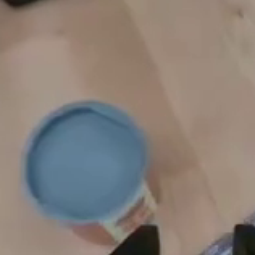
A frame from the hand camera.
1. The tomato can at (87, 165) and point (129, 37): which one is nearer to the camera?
the tomato can at (87, 165)
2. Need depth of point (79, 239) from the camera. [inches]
11.8 in
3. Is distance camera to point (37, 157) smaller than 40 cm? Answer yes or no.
yes
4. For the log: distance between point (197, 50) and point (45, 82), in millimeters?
101 mm
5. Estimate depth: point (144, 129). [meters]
0.321 m
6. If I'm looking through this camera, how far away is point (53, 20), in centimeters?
36.8 cm
